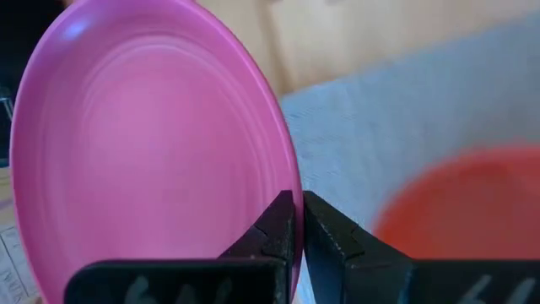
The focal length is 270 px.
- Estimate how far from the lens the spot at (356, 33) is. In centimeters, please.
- 19.8 cm.
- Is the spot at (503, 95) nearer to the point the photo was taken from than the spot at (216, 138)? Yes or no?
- No.
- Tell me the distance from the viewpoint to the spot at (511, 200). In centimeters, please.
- 17.7 cm.
